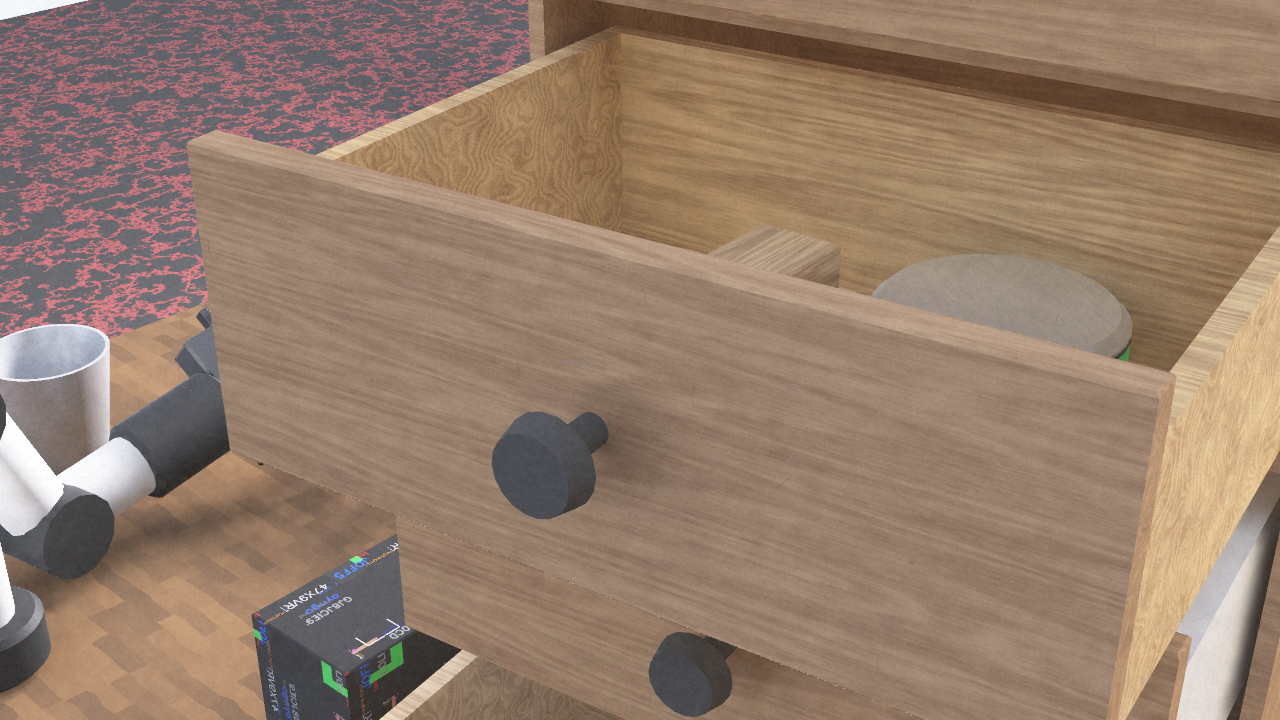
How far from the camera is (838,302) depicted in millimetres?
370

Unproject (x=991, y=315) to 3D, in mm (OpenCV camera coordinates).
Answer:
(113, -14, 519)

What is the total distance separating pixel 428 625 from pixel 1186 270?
1.001 feet

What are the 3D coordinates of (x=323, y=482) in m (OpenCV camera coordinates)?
(-0.097, 0.038, 0.497)

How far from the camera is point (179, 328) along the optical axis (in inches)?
54.79

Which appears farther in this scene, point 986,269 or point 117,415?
point 117,415

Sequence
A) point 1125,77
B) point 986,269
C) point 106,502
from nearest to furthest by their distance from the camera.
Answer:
point 1125,77
point 986,269
point 106,502

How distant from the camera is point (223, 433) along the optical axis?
1106mm

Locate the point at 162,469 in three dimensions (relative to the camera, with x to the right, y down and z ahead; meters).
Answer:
(-0.318, 0.073, 1.073)

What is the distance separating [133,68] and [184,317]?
147.05 inches

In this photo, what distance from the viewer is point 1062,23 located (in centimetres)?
48.6

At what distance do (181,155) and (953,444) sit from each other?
408.6cm

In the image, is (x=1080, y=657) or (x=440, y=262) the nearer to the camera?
(x=1080, y=657)

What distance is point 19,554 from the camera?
3.375 feet

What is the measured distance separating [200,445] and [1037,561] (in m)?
0.83

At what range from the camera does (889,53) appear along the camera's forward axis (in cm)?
76.8

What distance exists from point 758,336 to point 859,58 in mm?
427

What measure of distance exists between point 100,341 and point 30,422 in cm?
8.1

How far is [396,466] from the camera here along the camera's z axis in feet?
1.56

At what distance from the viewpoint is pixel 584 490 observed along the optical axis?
402 millimetres

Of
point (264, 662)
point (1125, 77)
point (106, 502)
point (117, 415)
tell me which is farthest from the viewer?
point (117, 415)

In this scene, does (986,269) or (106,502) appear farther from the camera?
(106,502)

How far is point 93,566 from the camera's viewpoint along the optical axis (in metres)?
1.05
